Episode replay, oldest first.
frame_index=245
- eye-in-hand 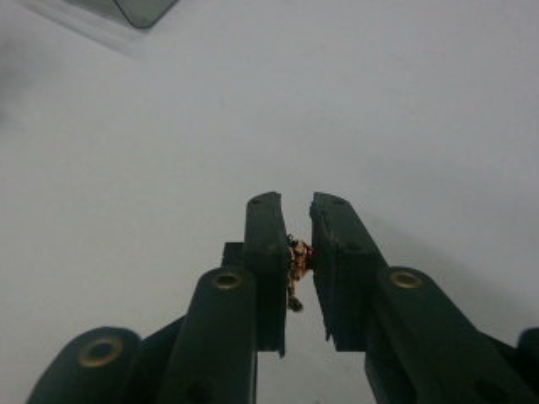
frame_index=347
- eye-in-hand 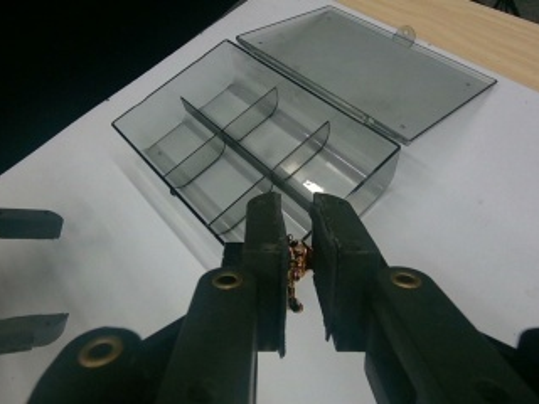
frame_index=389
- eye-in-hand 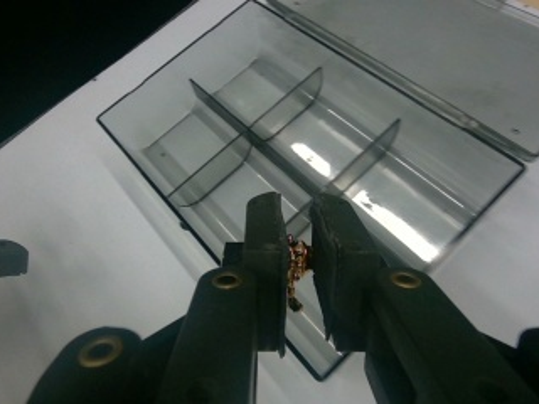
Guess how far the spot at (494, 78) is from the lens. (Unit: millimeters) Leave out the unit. 197
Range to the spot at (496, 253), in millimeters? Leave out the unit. 181
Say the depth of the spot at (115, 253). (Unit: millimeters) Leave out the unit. 222
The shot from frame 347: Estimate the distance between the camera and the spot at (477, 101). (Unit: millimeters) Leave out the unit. 286
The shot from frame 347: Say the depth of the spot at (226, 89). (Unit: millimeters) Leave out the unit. 341
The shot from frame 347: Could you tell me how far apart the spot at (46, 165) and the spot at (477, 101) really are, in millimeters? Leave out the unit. 379
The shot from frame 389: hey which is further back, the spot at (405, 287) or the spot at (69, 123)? spot at (69, 123)
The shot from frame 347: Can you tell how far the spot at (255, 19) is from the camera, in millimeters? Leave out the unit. 390
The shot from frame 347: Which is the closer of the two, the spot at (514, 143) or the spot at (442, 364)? spot at (442, 364)
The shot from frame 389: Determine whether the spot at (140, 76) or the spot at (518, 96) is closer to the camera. spot at (518, 96)
